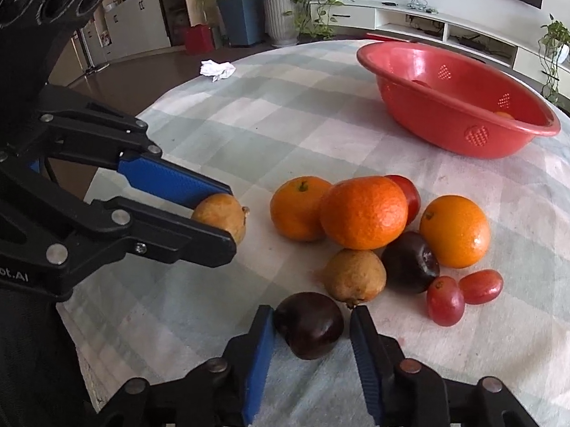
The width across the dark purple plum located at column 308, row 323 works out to 2.6 cm.
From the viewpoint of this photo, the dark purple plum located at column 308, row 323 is 10.7 cm away.
